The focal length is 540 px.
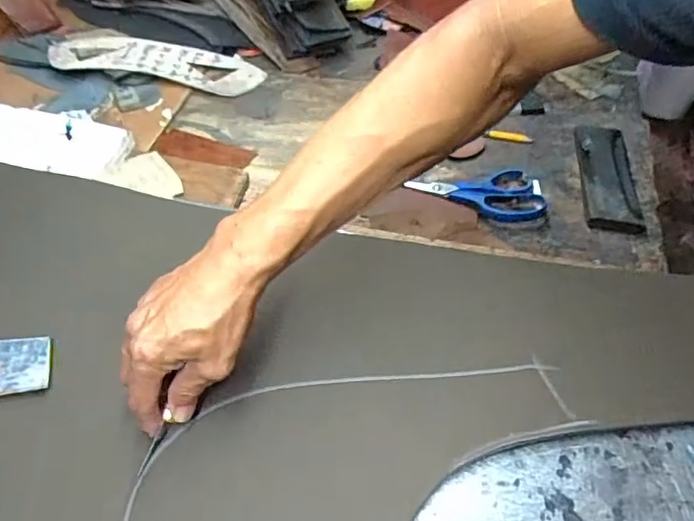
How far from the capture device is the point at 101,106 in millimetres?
669

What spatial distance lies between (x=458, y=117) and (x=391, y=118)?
43 mm

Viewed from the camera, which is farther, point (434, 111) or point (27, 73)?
point (27, 73)

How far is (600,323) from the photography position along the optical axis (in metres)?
0.467

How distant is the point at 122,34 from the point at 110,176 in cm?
28.3

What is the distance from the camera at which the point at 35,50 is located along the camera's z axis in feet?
2.429

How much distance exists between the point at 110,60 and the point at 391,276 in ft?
1.586

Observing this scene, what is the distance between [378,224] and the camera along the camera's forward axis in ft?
1.733

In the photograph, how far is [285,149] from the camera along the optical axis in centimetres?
63.2

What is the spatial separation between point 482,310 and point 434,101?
226 mm

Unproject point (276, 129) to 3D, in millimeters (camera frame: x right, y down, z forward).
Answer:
(-86, -159, 655)

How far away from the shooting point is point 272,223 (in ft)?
1.131

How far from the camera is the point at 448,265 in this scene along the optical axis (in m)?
0.496

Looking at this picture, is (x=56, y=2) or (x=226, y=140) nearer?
(x=226, y=140)

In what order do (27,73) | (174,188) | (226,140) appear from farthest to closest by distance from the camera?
1. (27,73)
2. (226,140)
3. (174,188)

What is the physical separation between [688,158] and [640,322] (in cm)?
156.8

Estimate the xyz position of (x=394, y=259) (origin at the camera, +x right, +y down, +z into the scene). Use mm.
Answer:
(44, -1, 500)

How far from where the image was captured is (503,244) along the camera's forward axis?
52.7 centimetres

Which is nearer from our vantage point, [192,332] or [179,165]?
[192,332]

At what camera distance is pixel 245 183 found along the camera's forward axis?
58.4cm

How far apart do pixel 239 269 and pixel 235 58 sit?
48.5 centimetres

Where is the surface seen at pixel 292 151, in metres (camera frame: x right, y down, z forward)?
(-0.064, -0.128, 0.631)

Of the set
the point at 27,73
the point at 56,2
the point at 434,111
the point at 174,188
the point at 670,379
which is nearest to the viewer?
the point at 434,111
